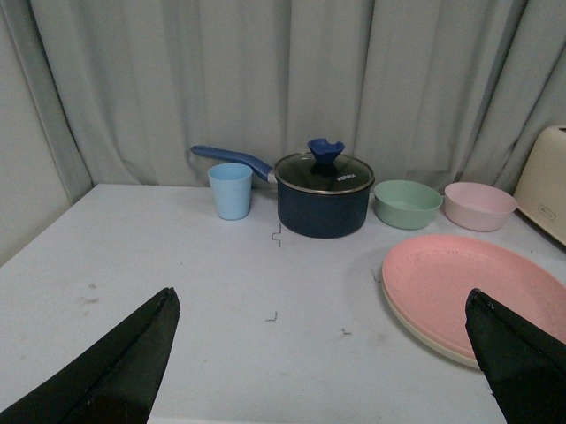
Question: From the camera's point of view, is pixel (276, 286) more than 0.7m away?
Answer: no

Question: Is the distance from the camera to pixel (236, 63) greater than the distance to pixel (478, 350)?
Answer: yes

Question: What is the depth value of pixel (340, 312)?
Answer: 0.444m

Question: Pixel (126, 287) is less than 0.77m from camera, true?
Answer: yes

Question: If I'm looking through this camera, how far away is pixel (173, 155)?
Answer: 0.692m

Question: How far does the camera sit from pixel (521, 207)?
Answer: 0.647m

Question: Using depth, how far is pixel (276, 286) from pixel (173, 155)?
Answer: 0.364m

